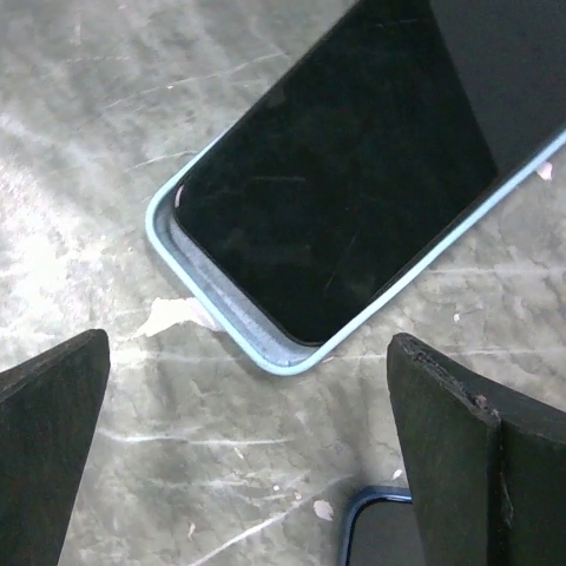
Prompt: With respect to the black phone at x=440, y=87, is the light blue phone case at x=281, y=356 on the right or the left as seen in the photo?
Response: left

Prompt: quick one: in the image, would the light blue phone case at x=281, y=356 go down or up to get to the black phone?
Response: up

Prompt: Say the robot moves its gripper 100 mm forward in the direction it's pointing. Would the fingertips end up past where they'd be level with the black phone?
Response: Yes

